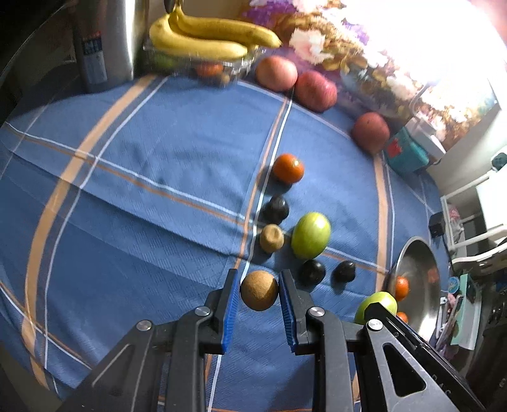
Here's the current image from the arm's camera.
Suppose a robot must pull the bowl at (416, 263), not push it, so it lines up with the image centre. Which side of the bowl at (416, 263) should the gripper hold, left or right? left
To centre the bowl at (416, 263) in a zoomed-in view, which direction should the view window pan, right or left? right
